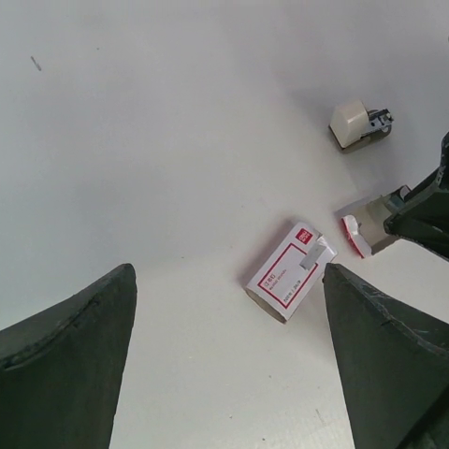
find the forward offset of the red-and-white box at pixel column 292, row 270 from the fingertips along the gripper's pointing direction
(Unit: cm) 7.7 cm
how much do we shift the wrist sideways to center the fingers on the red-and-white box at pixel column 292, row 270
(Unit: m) 0.042 m to the right
